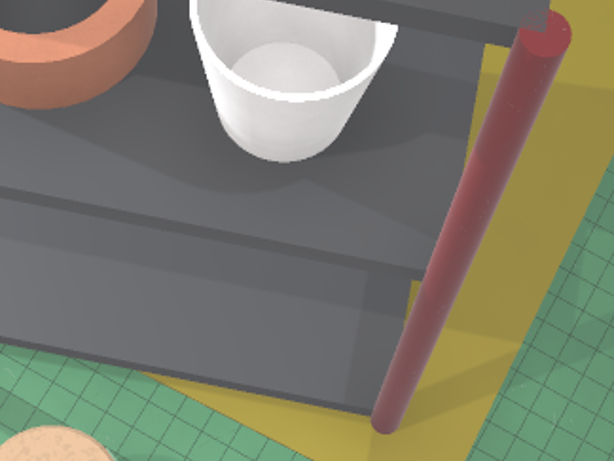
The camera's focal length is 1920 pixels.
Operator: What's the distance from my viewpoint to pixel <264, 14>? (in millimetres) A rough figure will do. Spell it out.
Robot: Eight hundred twenty-five millimetres
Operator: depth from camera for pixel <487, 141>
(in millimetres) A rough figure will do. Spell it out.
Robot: Six hundred sixty-six millimetres
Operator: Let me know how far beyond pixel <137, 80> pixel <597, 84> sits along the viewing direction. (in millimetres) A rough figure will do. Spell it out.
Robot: Two hundred ninety-four millimetres
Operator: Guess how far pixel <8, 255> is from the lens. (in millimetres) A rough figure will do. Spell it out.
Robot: One thousand sixty-one millimetres
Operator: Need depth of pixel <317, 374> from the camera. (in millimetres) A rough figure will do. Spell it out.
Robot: One thousand forty-nine millimetres
